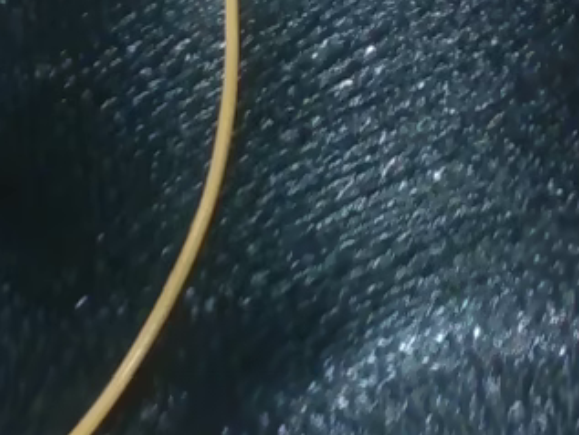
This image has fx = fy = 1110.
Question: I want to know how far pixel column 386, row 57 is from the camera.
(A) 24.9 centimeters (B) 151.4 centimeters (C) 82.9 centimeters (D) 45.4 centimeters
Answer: (D) 45.4 centimeters

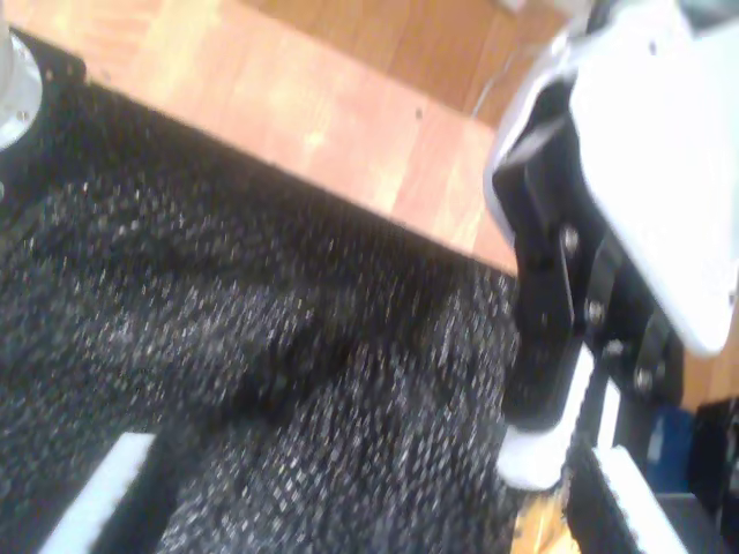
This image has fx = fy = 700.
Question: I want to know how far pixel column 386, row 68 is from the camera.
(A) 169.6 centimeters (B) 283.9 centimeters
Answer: (A) 169.6 centimeters

